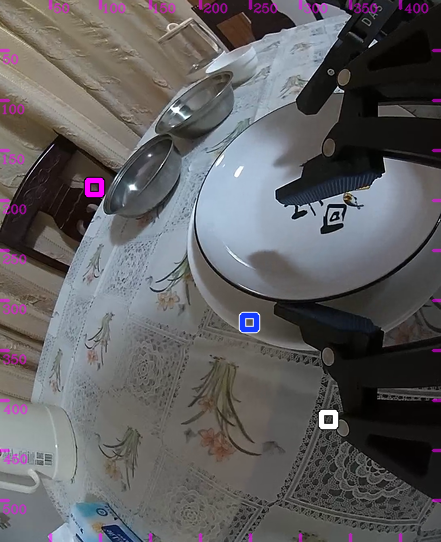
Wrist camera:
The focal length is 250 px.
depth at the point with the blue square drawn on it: 135mm
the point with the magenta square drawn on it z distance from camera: 727mm
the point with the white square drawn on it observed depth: 117mm
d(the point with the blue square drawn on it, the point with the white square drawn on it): 78mm
